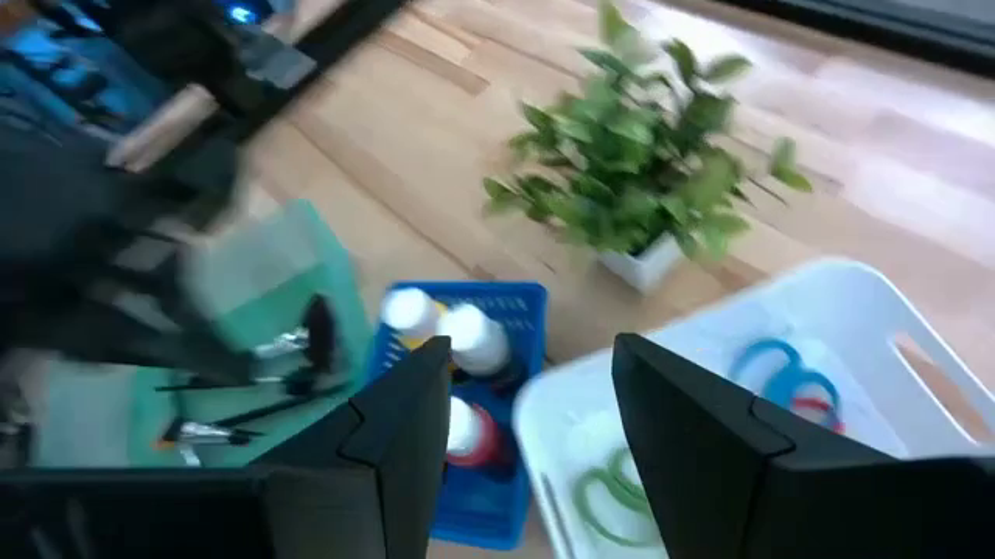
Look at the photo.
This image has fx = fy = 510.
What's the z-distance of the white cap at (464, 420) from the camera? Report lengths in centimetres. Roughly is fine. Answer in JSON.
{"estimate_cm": 26}
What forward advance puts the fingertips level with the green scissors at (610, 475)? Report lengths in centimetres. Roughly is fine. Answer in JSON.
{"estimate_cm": 15}
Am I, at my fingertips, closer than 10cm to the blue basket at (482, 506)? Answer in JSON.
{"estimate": false}
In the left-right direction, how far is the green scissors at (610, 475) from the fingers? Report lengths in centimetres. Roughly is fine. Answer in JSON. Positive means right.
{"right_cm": 6}
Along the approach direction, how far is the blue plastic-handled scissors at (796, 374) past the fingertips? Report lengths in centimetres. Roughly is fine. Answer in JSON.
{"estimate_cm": 16}
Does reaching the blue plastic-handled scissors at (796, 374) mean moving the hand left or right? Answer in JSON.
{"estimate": "right"}
